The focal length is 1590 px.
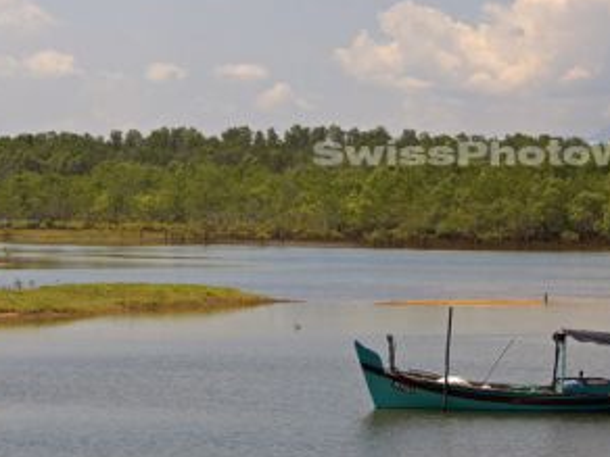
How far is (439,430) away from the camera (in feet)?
220

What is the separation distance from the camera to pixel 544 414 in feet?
230

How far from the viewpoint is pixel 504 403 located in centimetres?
7044

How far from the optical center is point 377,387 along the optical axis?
71510mm

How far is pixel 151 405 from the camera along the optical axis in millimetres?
73482

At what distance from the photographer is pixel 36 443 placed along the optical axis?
63.6 meters

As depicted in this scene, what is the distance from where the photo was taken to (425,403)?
71.1 meters

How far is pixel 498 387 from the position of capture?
71.0 meters

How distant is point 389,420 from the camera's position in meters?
69.5
